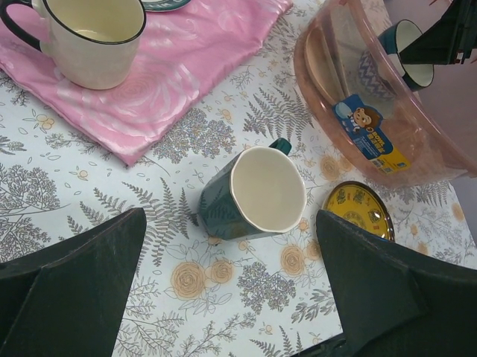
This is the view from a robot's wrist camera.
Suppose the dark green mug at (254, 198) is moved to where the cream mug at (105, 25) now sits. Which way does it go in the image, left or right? left
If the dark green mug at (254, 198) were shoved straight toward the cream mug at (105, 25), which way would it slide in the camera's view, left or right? left
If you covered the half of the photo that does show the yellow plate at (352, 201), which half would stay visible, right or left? left
